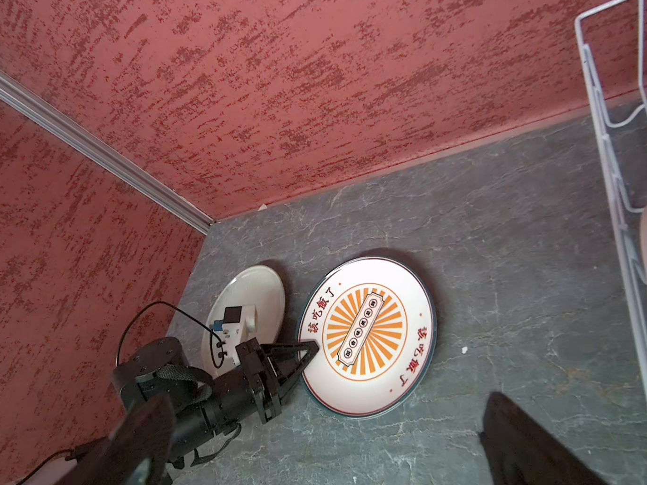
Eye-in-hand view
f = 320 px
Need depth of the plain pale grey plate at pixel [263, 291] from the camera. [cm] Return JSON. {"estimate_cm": 60.1}
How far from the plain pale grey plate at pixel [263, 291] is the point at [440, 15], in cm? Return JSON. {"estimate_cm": 47.9}
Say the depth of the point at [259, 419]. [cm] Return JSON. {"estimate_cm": 47.7}
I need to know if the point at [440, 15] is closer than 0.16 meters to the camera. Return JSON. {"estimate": false}
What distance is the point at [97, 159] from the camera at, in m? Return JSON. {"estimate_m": 0.710}
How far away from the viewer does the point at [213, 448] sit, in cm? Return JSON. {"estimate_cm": 44.5}
